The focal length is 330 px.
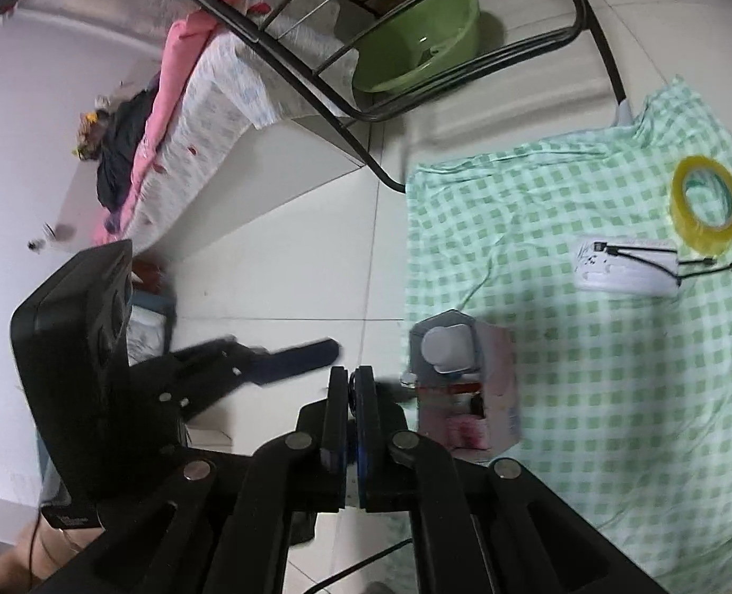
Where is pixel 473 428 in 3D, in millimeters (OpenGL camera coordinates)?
(141, -169, -387)

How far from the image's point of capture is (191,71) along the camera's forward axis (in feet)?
1.48

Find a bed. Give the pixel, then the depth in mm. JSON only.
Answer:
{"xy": [206, 99], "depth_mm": 482}

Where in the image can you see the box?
(461, 375)

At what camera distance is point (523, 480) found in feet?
0.21

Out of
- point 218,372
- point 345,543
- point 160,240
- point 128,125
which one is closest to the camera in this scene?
point 218,372

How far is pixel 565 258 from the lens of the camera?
15.05 inches

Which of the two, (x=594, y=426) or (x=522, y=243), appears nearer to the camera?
(x=594, y=426)

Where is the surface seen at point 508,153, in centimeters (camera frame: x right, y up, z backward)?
(22.1, 21.9, -43.9)

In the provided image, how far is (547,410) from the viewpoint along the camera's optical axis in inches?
14.11

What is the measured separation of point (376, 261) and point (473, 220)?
0.704 feet

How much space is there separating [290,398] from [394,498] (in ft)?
2.34

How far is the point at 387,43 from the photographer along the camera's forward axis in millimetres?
673

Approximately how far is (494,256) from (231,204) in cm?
84.7

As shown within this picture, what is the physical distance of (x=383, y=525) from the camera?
0.48 m

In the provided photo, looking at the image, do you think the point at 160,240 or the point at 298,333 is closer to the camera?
the point at 298,333

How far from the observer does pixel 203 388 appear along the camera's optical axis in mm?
162

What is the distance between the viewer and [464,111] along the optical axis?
1.818 ft

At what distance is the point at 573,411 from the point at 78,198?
2.75 m
